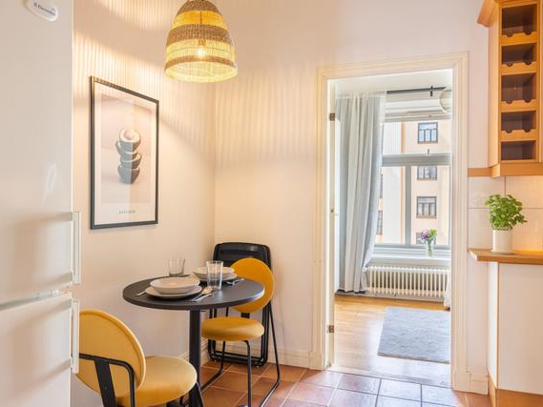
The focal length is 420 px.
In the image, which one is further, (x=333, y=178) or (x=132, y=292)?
(x=333, y=178)

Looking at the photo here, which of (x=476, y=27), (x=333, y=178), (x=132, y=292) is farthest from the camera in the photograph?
(x=333, y=178)

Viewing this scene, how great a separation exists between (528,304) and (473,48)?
5.34 feet

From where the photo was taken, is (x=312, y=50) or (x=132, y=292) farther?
(x=312, y=50)

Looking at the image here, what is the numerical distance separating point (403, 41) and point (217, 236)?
6.56ft

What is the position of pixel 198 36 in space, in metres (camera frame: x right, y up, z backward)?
(-0.34, 0.77, -1.94)

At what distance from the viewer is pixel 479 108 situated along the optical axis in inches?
108

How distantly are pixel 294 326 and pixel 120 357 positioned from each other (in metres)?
1.83

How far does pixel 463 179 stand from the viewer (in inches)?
109

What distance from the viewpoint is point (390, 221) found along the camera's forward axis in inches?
231

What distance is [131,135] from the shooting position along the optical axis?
242 cm

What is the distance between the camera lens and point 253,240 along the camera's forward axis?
10.8 ft

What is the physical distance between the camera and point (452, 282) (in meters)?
2.81

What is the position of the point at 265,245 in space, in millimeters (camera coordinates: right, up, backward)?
(-45, -324, -3258)

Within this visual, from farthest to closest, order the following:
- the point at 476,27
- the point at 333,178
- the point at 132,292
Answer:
the point at 333,178 → the point at 476,27 → the point at 132,292

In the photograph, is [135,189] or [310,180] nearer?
[135,189]

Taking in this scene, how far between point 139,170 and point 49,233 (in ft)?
4.66

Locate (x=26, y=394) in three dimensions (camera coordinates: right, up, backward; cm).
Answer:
(-62, -48, -106)

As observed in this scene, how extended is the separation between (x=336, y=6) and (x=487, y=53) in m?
1.08

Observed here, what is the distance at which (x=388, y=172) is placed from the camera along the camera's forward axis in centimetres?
589

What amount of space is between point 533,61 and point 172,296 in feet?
7.98

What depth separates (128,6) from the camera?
94.4 inches

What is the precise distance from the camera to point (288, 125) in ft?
10.5
